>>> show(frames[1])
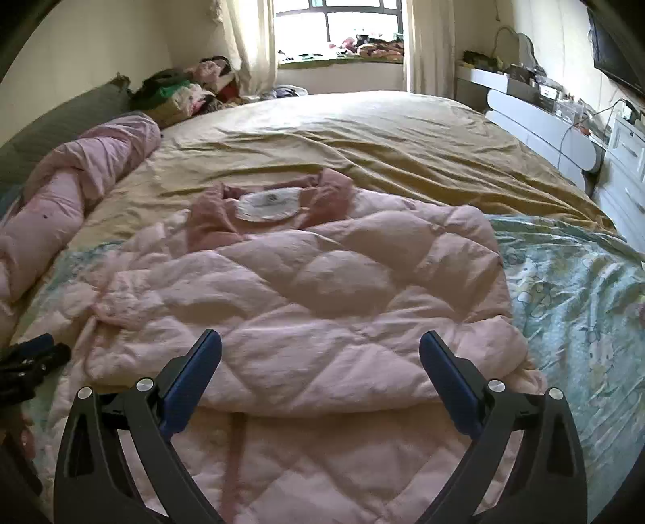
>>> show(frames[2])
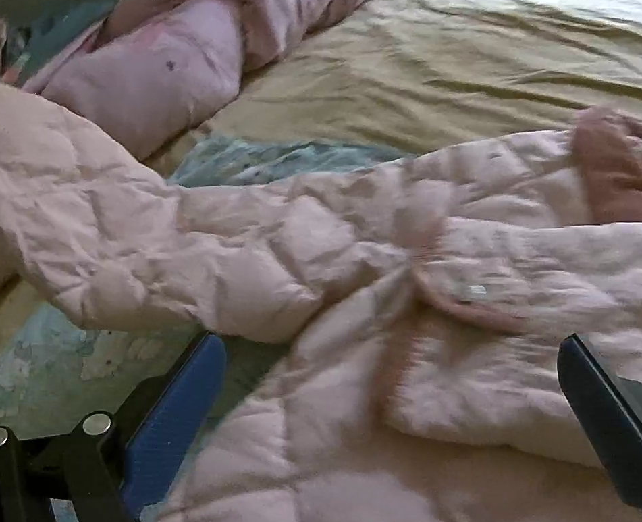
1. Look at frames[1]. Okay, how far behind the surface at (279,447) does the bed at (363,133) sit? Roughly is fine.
Roughly 43 cm.
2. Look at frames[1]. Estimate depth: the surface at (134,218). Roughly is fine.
Maybe 44 cm.
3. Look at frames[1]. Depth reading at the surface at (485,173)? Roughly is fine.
Depth: 40 cm.
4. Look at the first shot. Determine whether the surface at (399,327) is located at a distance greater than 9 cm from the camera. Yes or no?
Yes.
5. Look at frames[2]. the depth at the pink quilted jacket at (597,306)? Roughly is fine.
The pink quilted jacket at (597,306) sits about 19 cm away.
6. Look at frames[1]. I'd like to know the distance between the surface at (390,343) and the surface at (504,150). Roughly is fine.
Roughly 68 cm in a straight line.
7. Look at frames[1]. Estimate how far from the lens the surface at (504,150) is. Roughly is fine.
49 cm or so.
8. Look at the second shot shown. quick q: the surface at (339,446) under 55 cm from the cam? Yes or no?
Yes.
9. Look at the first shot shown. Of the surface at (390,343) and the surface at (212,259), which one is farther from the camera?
My answer is the surface at (212,259).
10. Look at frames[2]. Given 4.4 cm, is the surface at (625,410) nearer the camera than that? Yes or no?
No.
